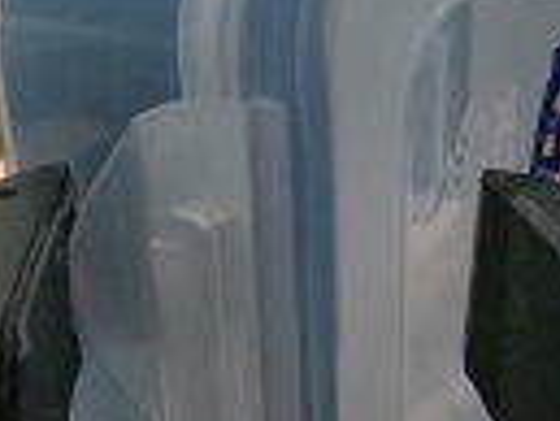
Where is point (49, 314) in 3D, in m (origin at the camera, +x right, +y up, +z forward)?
(-0.022, -0.010, 0.087)

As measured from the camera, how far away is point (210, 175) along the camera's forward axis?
9.7 cm

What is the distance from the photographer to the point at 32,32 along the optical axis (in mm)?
115

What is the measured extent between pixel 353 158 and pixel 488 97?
0.117ft

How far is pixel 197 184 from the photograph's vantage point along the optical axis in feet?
0.320

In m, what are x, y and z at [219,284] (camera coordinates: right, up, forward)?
(-0.007, -0.008, 0.100)

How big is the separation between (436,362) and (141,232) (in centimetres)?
4.7

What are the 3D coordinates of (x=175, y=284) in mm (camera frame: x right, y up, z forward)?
(-12, -8, 103)

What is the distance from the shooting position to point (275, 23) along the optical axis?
90mm

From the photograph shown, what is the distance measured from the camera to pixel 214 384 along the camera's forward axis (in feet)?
0.347

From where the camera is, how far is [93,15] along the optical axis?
0.107 m

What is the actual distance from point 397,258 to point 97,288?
1.43 inches

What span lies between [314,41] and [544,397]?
0.039 m

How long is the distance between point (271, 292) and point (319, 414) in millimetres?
15

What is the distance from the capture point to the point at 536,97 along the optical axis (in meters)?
0.141

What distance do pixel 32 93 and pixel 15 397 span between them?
0.056 m

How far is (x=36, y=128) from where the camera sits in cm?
12.3

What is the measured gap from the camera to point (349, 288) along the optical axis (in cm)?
10.1
